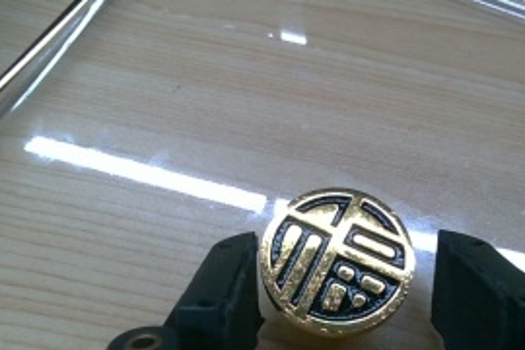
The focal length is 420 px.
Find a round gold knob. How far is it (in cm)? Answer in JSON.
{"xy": [335, 249], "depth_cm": 9.4}
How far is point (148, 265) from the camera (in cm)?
12.0
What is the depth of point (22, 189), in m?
0.13
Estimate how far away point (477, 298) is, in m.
0.08
